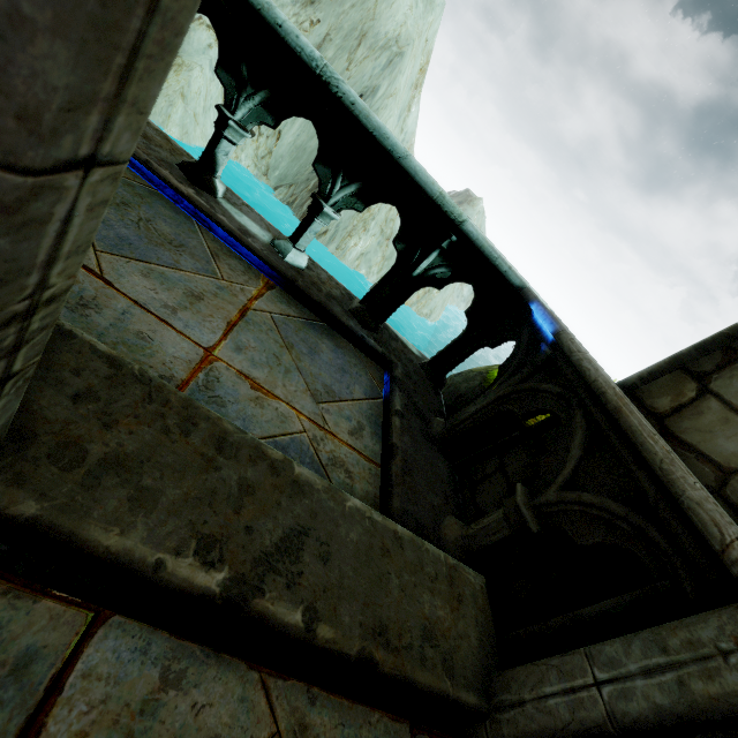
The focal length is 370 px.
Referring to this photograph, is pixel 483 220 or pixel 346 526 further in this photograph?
pixel 483 220

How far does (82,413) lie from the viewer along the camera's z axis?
113 cm

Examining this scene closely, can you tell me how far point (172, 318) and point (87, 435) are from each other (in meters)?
1.08

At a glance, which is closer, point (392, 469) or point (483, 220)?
point (392, 469)

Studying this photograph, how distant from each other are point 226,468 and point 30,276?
97 centimetres

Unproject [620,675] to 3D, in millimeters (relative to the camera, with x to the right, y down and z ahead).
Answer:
(865, 1051, 1267)

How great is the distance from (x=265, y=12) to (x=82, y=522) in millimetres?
2968

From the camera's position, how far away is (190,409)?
4.59ft

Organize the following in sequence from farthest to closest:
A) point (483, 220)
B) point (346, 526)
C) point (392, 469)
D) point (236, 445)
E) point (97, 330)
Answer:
point (483, 220), point (392, 469), point (97, 330), point (346, 526), point (236, 445)

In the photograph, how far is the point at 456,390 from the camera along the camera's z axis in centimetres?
396

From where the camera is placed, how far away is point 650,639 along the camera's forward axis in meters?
1.26

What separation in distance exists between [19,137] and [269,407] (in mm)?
1839

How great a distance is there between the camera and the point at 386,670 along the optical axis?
130 cm

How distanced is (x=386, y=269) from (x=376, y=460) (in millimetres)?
22517

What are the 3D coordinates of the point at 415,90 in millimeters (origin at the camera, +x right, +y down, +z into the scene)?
(3020, -18006, 23859)

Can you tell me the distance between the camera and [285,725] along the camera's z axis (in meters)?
1.08

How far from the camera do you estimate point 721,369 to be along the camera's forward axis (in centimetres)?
191

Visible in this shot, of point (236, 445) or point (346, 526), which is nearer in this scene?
point (236, 445)

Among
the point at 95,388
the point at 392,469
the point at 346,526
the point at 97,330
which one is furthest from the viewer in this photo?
the point at 392,469

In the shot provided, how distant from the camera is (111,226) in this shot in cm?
216

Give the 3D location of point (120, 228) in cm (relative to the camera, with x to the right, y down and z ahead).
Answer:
(-148, -84, 220)

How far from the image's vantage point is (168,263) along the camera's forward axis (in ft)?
7.58

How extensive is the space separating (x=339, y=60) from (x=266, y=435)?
24.4m
